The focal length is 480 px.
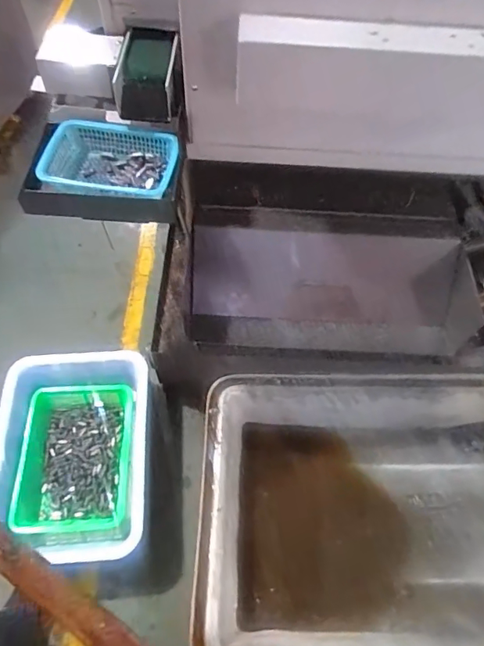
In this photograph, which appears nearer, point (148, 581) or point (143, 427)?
point (148, 581)

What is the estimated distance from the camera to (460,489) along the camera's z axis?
129.4 cm

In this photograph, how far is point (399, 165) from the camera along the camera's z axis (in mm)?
904

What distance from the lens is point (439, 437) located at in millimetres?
1348

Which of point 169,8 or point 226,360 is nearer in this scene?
point 169,8

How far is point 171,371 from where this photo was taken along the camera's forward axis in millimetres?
1271

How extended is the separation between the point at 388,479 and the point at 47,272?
1.22 metres

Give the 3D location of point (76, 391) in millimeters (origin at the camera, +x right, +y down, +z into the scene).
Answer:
(-447, 180, 1342)

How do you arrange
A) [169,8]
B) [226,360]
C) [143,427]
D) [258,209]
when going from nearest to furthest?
[169,8] < [258,209] < [226,360] < [143,427]

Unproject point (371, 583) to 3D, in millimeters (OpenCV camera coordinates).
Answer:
(321, 632, 1258)

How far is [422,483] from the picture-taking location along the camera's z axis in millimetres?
1320

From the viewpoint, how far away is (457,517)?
1.28 meters

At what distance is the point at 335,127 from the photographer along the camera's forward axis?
2.626ft

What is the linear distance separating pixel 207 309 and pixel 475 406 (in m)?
0.75

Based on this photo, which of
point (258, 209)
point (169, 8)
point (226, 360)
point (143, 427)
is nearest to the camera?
point (169, 8)

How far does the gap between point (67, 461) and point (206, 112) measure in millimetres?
950

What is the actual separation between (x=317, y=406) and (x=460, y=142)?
74.8cm

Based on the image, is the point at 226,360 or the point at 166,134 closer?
the point at 166,134

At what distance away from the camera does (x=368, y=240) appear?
1007 millimetres

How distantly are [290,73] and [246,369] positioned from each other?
755 mm

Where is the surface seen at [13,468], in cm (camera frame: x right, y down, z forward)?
(-58.3, 36.7, 129.4)

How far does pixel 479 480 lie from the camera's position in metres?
1.29

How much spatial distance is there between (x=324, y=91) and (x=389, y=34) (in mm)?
124
